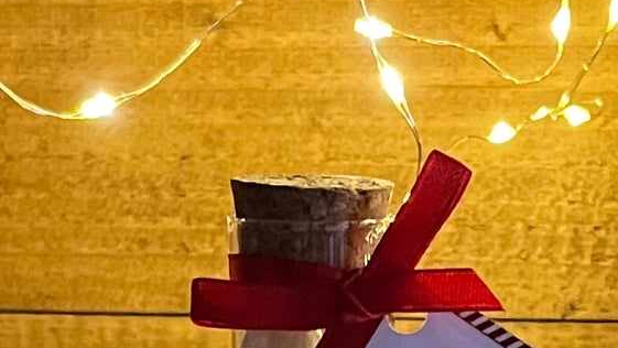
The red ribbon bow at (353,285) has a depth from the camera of 59.1 centimeters.
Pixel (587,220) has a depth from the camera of 82.4 centimeters.
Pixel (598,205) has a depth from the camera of 82.2 centimeters.
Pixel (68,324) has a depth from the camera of 83.5 centimeters.
